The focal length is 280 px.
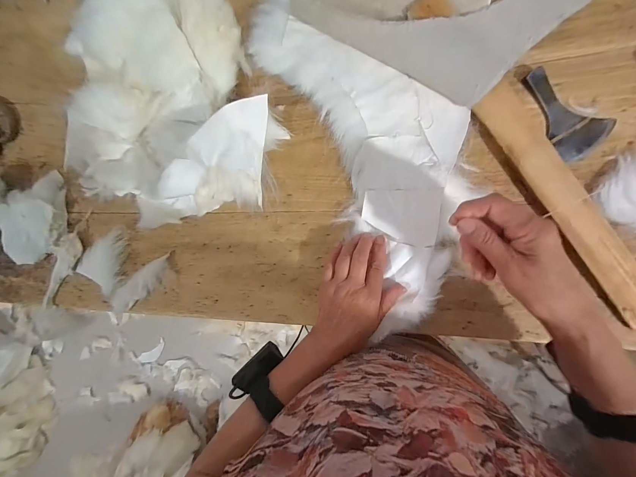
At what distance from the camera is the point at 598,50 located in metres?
0.367

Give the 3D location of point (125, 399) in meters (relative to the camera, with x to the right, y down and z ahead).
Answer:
(-0.943, 0.787, 1.374)

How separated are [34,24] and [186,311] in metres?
0.557

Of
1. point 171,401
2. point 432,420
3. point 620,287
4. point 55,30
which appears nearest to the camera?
point 432,420

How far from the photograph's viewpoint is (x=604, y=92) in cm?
36.7

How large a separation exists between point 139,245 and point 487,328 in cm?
52.3

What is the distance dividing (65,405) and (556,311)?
2059 mm

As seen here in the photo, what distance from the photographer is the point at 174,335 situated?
1.362 m

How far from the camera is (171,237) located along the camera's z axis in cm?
42.6

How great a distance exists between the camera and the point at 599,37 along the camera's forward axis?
36.7cm

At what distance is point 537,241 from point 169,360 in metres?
1.575

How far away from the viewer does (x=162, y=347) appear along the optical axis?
137.3 centimetres

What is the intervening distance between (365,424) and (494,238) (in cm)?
19.7

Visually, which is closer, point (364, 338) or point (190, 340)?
point (364, 338)

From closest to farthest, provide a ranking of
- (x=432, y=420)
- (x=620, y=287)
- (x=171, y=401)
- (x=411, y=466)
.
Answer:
(x=411, y=466), (x=432, y=420), (x=620, y=287), (x=171, y=401)

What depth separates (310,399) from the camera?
0.916ft

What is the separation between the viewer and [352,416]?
0.243 m

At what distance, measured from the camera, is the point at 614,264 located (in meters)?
0.353

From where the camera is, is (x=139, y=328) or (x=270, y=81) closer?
(x=270, y=81)

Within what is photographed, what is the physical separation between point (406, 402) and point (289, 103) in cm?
39.5

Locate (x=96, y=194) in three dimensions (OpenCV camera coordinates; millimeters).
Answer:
(-346, -68, 438)

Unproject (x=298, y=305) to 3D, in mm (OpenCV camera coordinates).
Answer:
(-29, 97, 410)

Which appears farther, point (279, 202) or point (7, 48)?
point (7, 48)
